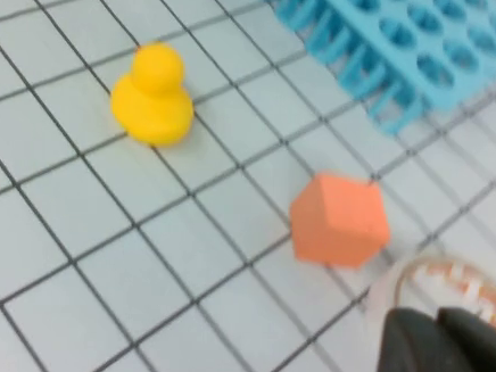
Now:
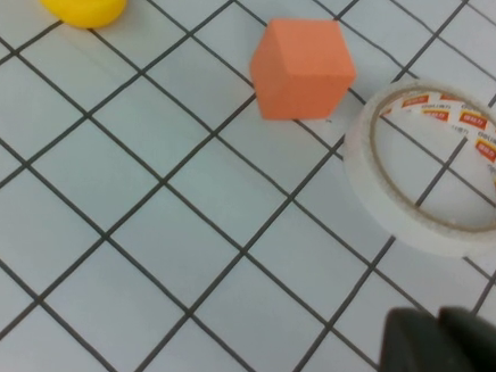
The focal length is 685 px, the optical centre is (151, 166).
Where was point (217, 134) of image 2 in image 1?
[251, 265]
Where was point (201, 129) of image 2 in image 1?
[237, 257]
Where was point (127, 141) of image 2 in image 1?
[168, 257]
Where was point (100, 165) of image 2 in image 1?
[140, 275]
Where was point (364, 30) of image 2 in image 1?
[399, 193]
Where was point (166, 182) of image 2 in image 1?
[198, 303]
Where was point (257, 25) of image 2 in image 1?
[302, 171]
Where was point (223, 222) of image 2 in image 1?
[245, 353]
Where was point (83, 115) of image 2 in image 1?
[132, 224]
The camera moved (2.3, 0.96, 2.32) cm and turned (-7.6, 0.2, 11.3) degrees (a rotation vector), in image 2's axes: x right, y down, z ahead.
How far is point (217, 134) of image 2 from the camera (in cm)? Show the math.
In image 1: (251, 265)
Lens distortion: small
With the camera's turn undone = (251, 265) rotated by (7.6, -0.2, -11.3) degrees = (256, 153)
Disparity in x = 256 − 217 = 39 px
Pixels from centre = 256 − 151 = 105 px
Depth = (focal length × move right − pixels from centre × move ahead) / disparity = (685 × 2.3 − 105 × 2.32) / 39 = (1575.5 − 243.6) / 39 = 1331.9 / 39 = 34.2 cm
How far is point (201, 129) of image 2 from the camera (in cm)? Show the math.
In image 1: (237, 257)
Lens distortion: small
With the camera's turn undone = (237, 257) rotated by (7.6, -0.2, -11.3) degrees = (241, 148)
Disparity in x = 241 − 201 = 40 px
Pixels from centre = 241 − 151 = 90 px
Depth = (focal length × move right − pixels from centre × move ahead) / disparity = (685 × 2.3 − 90 × 2.32) / 40 = (1575.5 − 208.8) / 40 = 1366.7 / 40 = 34.2 cm
